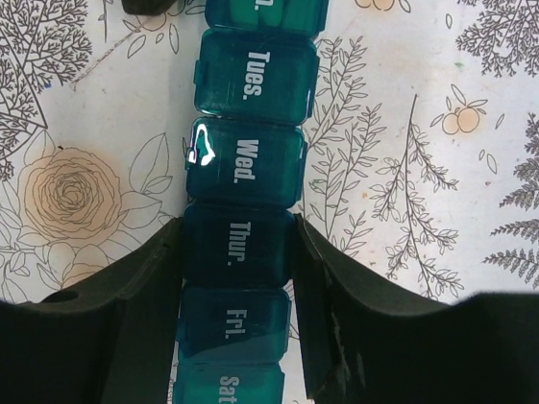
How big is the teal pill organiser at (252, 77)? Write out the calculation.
Actual size: about 4.0 cm
Edges: (196, 69), (315, 84)
Size in the image = sqrt((315 - 196)^2 + (84 - 69)^2) = 120 px
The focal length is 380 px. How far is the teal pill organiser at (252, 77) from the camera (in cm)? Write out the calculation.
Depth = focal length * actual size / size in the image = 380 * 4.0 / 120 = 12.7 cm
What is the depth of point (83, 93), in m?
0.14
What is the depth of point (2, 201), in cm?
14.7
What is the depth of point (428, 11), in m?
0.15
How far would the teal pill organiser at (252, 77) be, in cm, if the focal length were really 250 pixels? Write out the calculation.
Depth = focal length * actual size / size in the image = 250 * 4.0 / 120 = 8.3 cm
